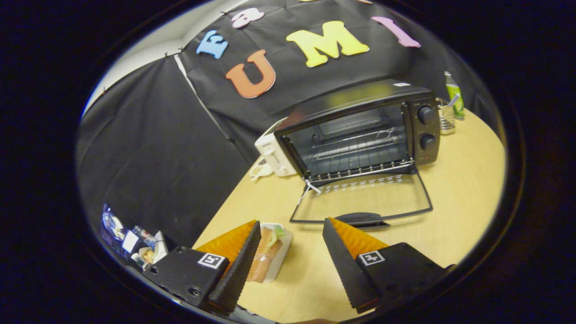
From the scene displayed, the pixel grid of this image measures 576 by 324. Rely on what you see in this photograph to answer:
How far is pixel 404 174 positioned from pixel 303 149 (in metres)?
0.247

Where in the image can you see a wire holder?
(446, 119)

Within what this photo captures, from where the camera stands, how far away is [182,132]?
729mm

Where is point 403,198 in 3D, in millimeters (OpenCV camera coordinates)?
(214, 67, 218)

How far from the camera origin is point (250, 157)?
3.285 ft

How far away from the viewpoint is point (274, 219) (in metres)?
0.334

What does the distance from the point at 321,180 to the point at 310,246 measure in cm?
17.0

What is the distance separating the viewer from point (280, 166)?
0.446 meters

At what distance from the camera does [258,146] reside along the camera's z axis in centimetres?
42.2

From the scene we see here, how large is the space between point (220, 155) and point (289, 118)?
2.529ft

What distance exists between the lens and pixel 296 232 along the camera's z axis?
0.902ft

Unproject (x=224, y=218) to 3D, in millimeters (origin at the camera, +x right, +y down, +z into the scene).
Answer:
(-226, 191, 430)

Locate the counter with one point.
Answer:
(459, 211)

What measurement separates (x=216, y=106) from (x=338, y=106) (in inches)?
35.04

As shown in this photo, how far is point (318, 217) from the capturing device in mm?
285

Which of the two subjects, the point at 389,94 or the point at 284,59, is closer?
the point at 389,94

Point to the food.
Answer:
[266,254]

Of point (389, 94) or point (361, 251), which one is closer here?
point (361, 251)

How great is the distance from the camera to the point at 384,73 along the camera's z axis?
42.0 centimetres

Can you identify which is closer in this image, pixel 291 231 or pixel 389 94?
pixel 389 94

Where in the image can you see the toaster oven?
(360, 130)
